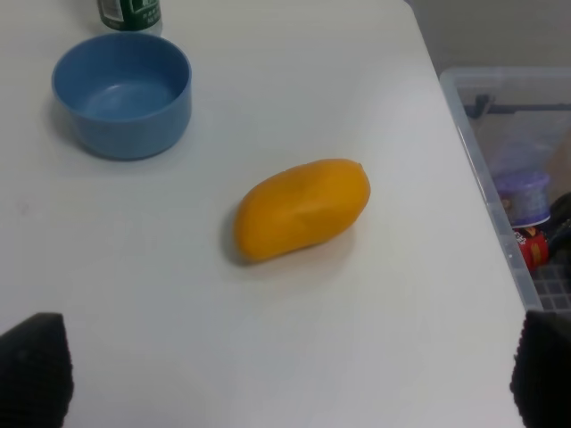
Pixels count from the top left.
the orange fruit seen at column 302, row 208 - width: 0.064 m
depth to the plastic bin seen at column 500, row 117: 0.623 m
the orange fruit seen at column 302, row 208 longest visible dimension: 0.114 m
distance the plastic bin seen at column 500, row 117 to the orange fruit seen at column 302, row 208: 0.341 m
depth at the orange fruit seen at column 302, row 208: 0.400 m
